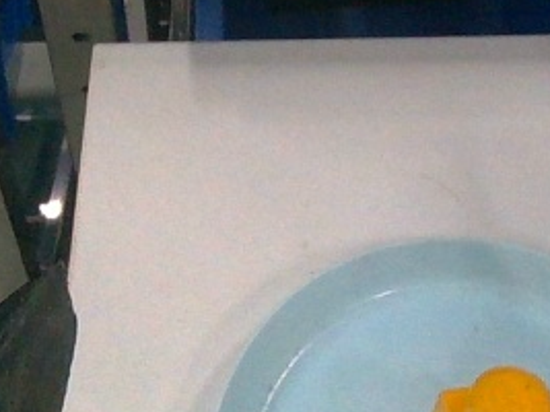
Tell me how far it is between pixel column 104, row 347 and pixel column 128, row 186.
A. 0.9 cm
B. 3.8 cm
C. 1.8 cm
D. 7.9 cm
D. 7.9 cm
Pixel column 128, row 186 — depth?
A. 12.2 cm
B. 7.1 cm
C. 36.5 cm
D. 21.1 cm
C. 36.5 cm
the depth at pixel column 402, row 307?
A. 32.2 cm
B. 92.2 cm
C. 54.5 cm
A. 32.2 cm
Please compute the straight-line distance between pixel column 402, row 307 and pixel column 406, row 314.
0.3 cm.
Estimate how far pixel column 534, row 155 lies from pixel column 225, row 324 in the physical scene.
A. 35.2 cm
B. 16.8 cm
B. 16.8 cm
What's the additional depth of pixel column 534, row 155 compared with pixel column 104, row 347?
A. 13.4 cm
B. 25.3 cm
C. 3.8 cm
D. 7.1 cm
D. 7.1 cm
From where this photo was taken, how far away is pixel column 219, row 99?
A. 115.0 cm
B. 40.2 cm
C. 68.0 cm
B. 40.2 cm
